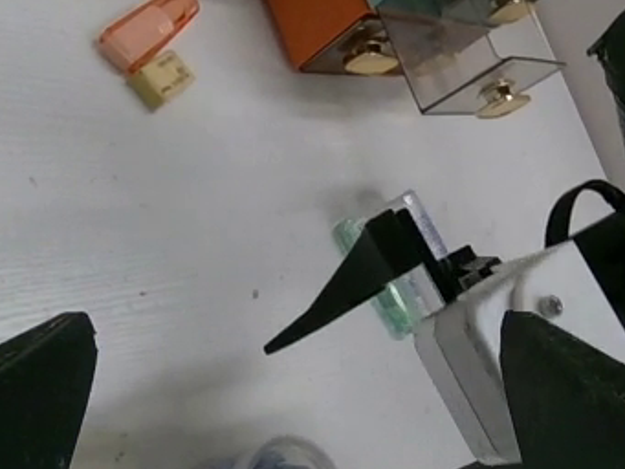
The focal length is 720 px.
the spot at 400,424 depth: 437 millimetres.
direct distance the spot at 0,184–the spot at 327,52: 240 millimetres.
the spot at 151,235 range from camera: 368 millimetres.
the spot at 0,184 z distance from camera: 324 millimetres.
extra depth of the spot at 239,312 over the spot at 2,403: 282 millimetres.
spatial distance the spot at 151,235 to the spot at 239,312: 63 millimetres.
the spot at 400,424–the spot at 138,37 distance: 273 millimetres.
